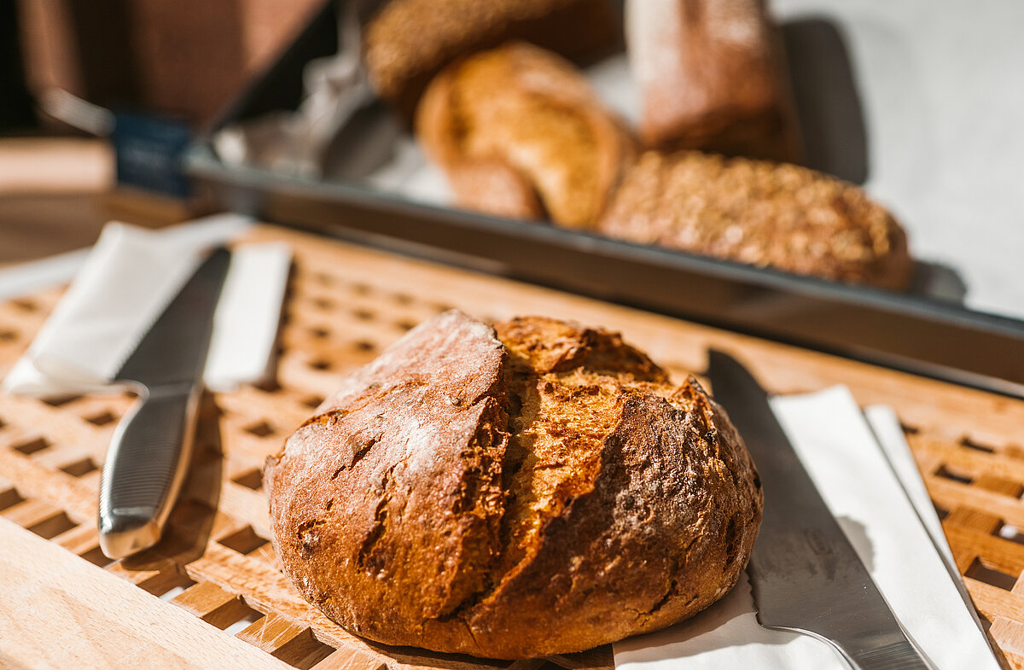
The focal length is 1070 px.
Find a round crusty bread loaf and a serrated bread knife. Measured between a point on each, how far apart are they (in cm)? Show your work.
Round crusty bread loaf: pixel (514, 492), depth: about 36.3 cm
Serrated bread knife: pixel (158, 415), depth: about 47.3 cm
Difference across the image: about 15.9 cm
Depth difference = 47.3 - 36.3 = 11.0 cm
Straight-line distance = sqrt(difference across the image^2 + depth difference^2) = sqrt(15.9^2 + 11.0^2) = 19.3 cm
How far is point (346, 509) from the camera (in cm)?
35.8
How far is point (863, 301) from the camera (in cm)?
54.5
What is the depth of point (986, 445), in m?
0.498
